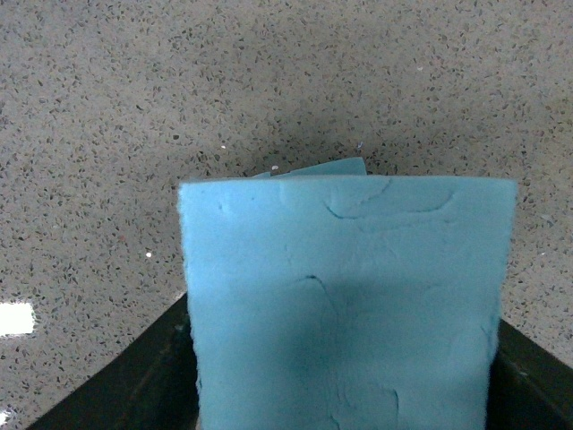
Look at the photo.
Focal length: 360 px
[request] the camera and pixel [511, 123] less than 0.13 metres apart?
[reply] no
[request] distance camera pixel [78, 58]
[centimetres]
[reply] roughly 18.8 centimetres
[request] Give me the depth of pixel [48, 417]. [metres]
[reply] roughly 0.055 metres
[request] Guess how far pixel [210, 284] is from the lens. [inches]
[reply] roughly 2.6 inches
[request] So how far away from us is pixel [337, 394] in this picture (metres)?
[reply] roughly 0.067 metres
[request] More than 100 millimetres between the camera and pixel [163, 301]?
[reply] yes
